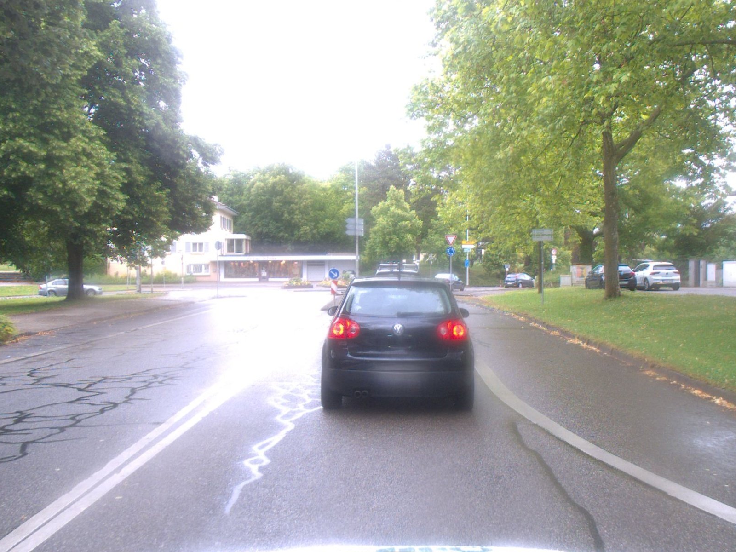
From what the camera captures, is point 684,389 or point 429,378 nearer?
point 429,378

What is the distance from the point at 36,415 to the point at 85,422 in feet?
3.42

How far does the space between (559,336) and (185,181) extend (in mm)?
25985

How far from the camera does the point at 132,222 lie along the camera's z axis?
34.7m

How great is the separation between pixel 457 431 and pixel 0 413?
209 inches

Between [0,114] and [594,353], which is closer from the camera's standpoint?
[594,353]

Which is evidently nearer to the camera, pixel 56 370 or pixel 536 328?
pixel 56 370

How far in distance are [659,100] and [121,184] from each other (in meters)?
21.0

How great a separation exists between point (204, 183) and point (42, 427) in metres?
30.4

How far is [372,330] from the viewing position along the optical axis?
774 centimetres

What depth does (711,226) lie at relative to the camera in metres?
52.4

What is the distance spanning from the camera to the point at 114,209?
30.9 m

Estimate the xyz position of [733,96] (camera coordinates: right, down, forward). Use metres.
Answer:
(11.12, -5.22, 22.21)

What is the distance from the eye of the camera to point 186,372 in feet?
38.3

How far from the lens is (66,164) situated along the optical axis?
27.5 meters

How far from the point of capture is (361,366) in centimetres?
773

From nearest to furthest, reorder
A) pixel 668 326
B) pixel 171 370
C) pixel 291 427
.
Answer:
pixel 291 427 < pixel 171 370 < pixel 668 326

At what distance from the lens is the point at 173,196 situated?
38.6 metres

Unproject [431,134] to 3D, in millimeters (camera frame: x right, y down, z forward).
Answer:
(2239, -4777, 26214)

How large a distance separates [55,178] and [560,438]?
80.5 feet

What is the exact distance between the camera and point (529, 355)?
1444cm

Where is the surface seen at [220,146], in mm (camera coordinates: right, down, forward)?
(-7316, -6112, 37145)

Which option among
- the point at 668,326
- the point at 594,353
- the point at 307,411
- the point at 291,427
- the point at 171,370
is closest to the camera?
the point at 291,427
